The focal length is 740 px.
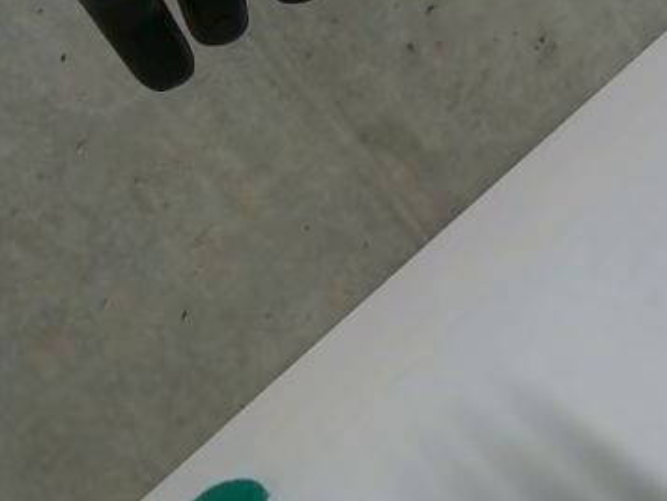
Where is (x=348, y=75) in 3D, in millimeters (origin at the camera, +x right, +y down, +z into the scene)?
(15, -155, 655)

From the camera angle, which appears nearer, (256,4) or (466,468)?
(466,468)

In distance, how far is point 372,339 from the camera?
0.604 metres

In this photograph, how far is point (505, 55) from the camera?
2.236 ft

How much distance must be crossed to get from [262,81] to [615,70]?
349mm

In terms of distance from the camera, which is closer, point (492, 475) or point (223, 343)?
point (492, 475)

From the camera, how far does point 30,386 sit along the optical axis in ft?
2.121

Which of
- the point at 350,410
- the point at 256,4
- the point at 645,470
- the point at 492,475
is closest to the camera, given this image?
the point at 645,470

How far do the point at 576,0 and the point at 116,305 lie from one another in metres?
0.506

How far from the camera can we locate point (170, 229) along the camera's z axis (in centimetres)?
64.7

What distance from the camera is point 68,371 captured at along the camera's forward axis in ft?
2.135

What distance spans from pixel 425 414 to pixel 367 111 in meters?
0.308

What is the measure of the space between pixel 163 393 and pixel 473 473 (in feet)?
1.197

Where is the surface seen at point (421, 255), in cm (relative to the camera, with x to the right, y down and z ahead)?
(8.3, 0.4, 68.0)

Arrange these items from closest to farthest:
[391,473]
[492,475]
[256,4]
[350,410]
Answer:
[492,475], [391,473], [350,410], [256,4]

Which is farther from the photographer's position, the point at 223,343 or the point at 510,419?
the point at 223,343

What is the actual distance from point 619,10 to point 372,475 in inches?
20.49

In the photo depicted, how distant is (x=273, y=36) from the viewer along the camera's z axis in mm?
635

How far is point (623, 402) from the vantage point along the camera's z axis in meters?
0.342

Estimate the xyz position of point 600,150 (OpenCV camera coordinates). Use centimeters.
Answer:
(22.3, -8.4, 59.2)

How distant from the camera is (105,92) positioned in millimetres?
616

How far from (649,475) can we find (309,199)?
42.6 cm

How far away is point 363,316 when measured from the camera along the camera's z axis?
66.2cm
